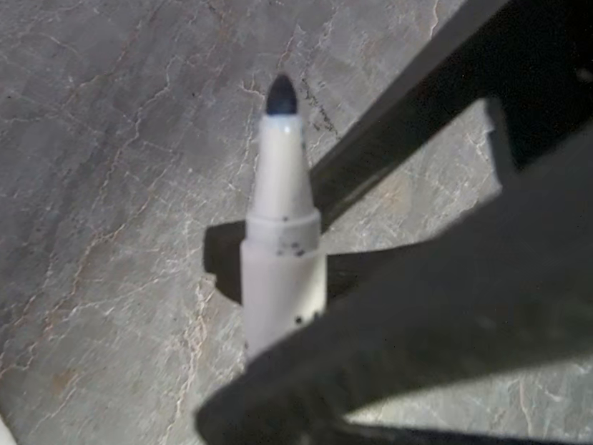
Please report the distance between the lens and pixel (21, 253). Looks like 18.6 cm.
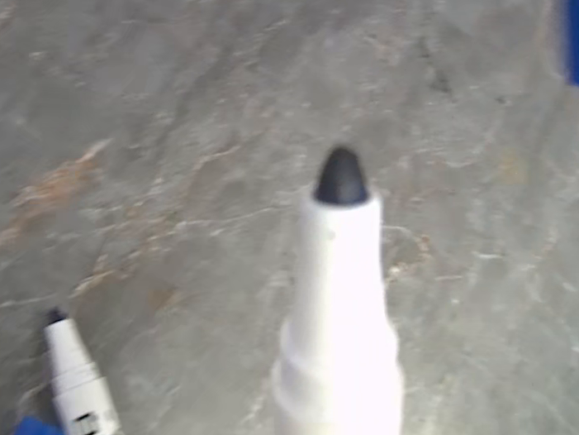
Please report the distance between the lens and pixel (7, 7). Looks like 20.2 cm.
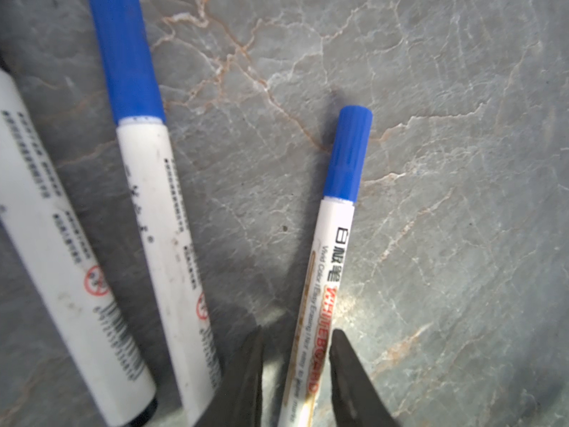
Please report the distance between the lens and pixel (314, 289). Looks like 9.4 cm.
